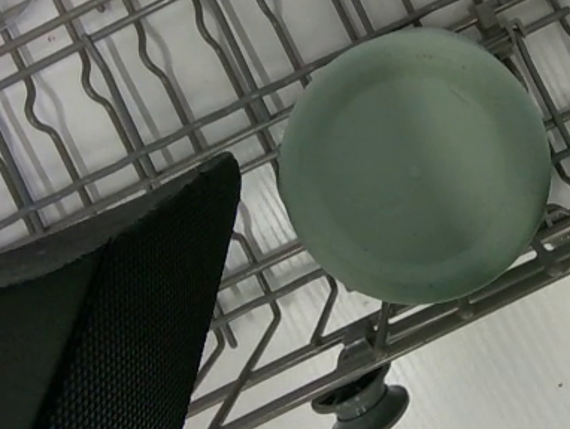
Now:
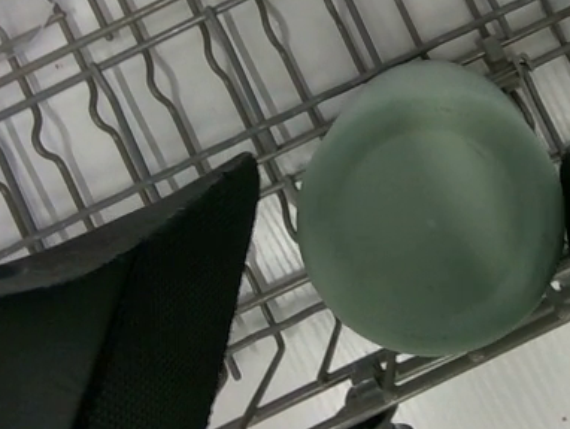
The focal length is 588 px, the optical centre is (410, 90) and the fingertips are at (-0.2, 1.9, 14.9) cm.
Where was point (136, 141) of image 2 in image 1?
[130, 112]
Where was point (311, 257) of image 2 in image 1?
[294, 207]
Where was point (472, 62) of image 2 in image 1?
[465, 28]
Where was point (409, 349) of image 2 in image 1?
[394, 296]
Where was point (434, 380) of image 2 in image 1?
[426, 338]
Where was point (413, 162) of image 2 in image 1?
[394, 110]
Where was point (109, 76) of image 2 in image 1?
[102, 48]
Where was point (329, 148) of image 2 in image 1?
[309, 99]
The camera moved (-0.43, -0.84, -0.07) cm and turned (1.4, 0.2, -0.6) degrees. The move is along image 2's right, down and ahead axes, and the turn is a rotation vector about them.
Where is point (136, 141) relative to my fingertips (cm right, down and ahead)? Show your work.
Same point in image 1: (130, 112)
Lens distortion: small
Without the rotation = (130, 112) rotated by (-1.4, -0.2, 0.6) degrees = (127, 123)
Shift in y = 123 - 141 = -18 px
Pixels from centre = 123 - 90 = 33 px
Depth = (focal length * move down - pixels from centre * move ahead) / shift = (588 * (-0.84) - 33 * (-0.07)) / (-18) = (-493.92 - (-2.31)) / (-18) = -491.61 / (-18) = 27.3 cm
Right of the camera = (x - centre x) * depth / focal length = (136 - 410) * 27.3 / 588 = -12.7 cm
Down from the camera = (y - centre y) * depth / focal length = (141 - 90) * 27.3 / 588 = 2.4 cm
From the fingertips = (right, down, depth) - fingertips = (-12.7, 2.4, 27.3) - (-0.2, 1.9, 14.9) = (-12.5, 0.5, 12.4) cm
Between the fingers? no
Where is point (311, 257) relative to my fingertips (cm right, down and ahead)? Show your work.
Same point in image 1: (294, 207)
Lens distortion: small
Without the rotation = (294, 207) rotated by (-1.4, -0.2, 0.6) degrees = (290, 221)
Shift in y = 221 - 257 = -36 px
Pixels from centre = 221 - 90 = 131 px
Depth = (focal length * move down - pixels from centre * move ahead) / shift = (588 * (-0.84) - 131 * (-0.07)) / (-36) = (-493.92 - (-9.17)) / (-36) = -484.75 / (-36) = 13.5 cm
Right of the camera = (x - centre x) * depth / focal length = (311 - 410) * 13.5 / 588 = -2.3 cm
Down from the camera = (y - centre y) * depth / focal length = (257 - 90) * 13.5 / 588 = 3.8 cm
From the fingertips = (right, down, depth) - fingertips = (-2.3, 3.8, 13.5) - (-0.2, 1.9, 14.9) = (-2.1, 1.9, -1.4) cm
Between the fingers? maybe
